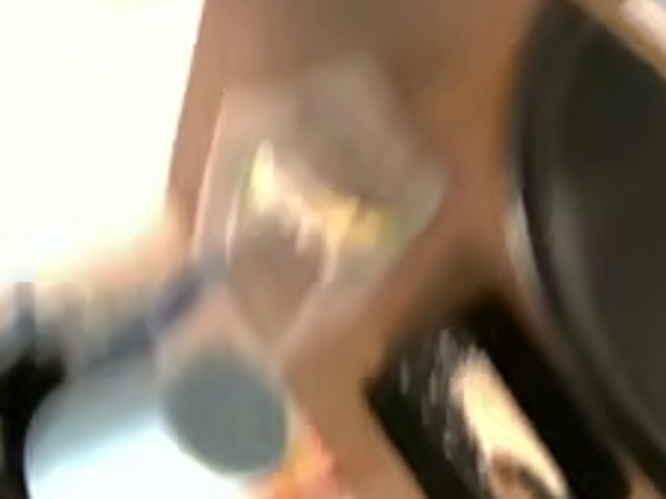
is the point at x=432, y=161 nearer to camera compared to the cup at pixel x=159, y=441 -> No
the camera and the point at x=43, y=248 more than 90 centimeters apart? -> Yes
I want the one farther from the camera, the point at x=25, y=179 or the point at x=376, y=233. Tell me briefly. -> The point at x=25, y=179, by depth.
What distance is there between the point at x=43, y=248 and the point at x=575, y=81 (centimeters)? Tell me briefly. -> 91.5 centimeters or so.
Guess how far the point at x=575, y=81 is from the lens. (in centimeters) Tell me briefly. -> The camera is 46.5 centimeters from the point at x=575, y=81.
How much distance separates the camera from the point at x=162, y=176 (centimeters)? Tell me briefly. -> About 126.6 centimeters.
